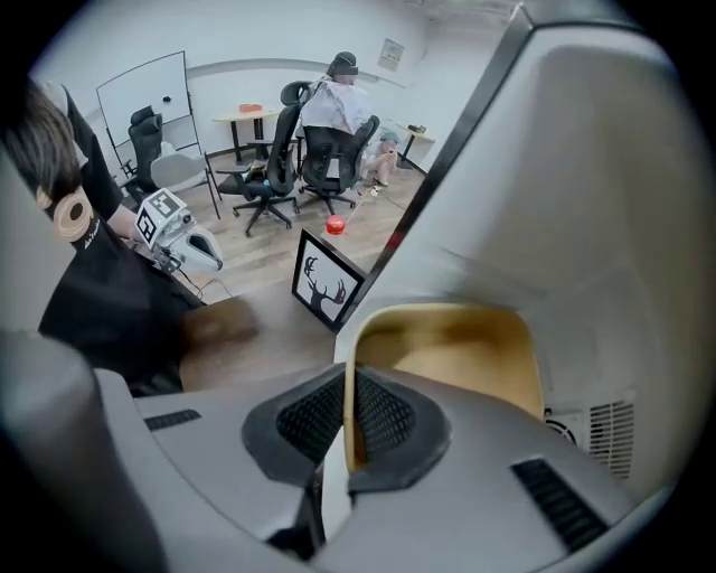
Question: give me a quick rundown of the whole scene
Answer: A gripper is holding the edge of a yellowish bin, with a framed deer picture nearby. Behind it is a room with a wood-look floor, office chairs, small tables and a whiteboard. One person stands at the left next to a white handheld device with black and white markers, and another person is further back by the chairs.

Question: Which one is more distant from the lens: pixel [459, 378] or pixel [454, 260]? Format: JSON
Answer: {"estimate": "pixel [459, 378]"}

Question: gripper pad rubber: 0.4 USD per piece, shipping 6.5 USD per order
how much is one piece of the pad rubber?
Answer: 0.4 USD

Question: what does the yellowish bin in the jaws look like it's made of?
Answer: Plastic, by the look of it

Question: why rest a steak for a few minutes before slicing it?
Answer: So it keeps more of its juices

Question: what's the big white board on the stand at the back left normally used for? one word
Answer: Writing

